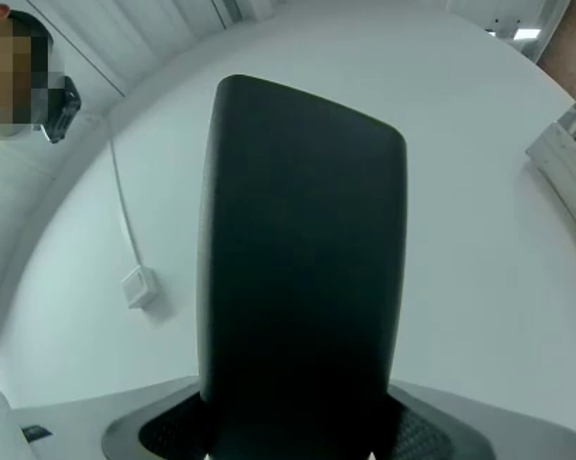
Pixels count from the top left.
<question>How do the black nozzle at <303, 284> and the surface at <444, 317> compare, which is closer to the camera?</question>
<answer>black nozzle at <303, 284></answer>
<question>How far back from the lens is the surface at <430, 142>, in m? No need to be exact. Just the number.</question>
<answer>0.50</answer>
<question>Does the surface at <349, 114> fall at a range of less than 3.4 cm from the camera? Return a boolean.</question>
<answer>false</answer>
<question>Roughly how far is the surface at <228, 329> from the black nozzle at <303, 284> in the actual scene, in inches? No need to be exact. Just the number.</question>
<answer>1</answer>
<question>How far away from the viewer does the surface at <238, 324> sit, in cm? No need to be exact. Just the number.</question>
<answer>7</answer>
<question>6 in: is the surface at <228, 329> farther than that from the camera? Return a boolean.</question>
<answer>false</answer>
